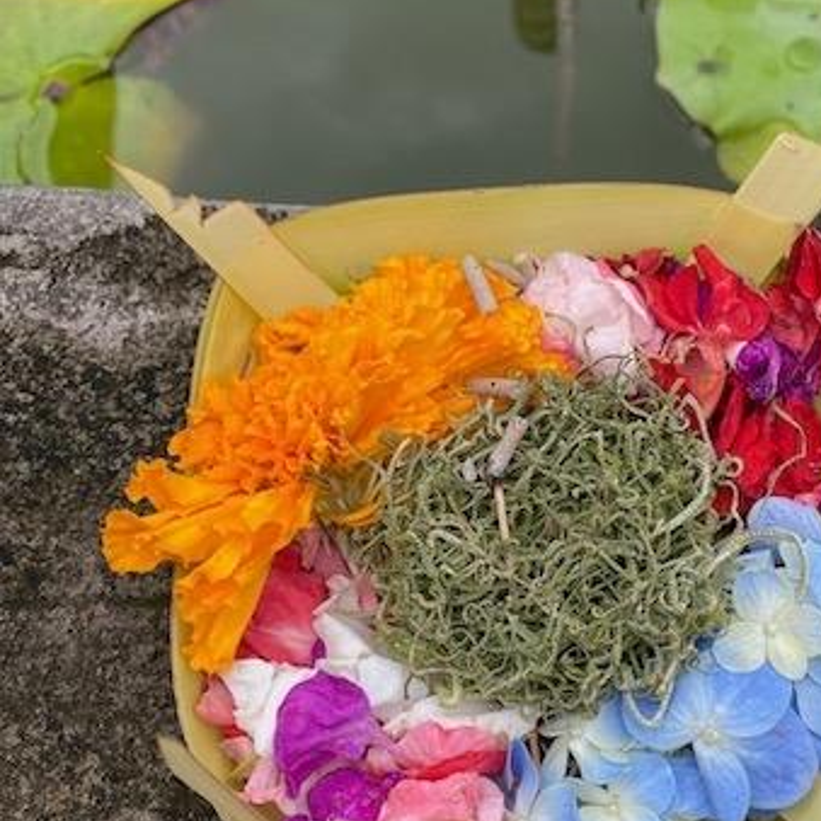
### Measure longest side of the orange marigold flower @ (311, 429). Report lengths in cm. Answer in JSON.
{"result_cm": 8.7}

### How far is the orange marigold flower @ (311, 429) from me, looking through this camera (cm)? Answer in JSON.
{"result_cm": 39.0}

